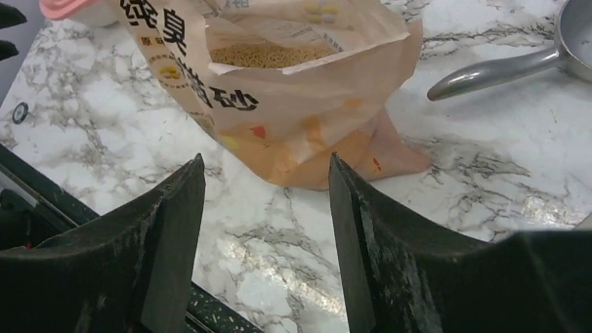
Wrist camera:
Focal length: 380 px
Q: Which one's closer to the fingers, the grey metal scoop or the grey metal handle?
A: The grey metal handle.
